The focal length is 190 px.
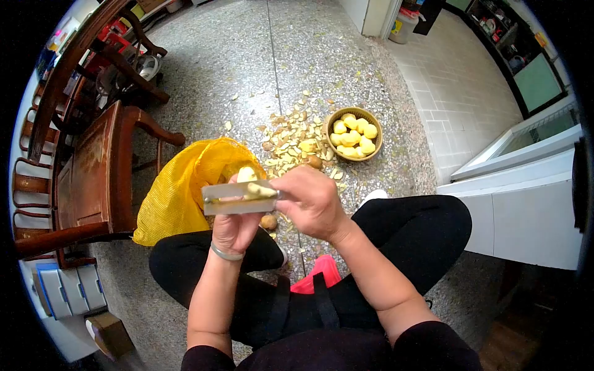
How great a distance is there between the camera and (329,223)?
237 millimetres

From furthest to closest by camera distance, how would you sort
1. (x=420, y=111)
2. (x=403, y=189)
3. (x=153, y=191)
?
(x=420, y=111) > (x=403, y=189) > (x=153, y=191)

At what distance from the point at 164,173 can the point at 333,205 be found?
515 millimetres

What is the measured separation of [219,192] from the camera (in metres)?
0.20

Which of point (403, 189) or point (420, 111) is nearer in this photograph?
point (403, 189)

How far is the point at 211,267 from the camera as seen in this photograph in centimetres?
26.3

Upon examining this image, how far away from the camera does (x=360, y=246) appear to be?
255 millimetres

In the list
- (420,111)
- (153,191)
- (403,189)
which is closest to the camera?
(153,191)

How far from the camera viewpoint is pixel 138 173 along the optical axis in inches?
28.28

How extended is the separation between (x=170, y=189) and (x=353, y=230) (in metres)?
0.48

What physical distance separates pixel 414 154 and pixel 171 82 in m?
1.36

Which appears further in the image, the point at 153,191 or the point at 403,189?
the point at 403,189

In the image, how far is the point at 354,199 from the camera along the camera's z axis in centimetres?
68.3

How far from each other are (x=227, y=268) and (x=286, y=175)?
0.587 feet

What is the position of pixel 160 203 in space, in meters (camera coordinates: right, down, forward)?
(-0.392, 0.050, 0.428)

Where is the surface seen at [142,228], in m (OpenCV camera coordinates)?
(-0.440, 0.119, 0.387)

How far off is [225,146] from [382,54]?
3.019 ft

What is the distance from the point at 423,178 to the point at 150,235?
0.99m

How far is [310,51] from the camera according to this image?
2.567ft

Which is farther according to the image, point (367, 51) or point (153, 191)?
point (367, 51)

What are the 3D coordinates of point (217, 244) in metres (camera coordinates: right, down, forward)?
(-0.127, 0.090, 0.264)

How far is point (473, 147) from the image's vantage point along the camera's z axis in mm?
709

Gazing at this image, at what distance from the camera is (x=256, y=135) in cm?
73.7
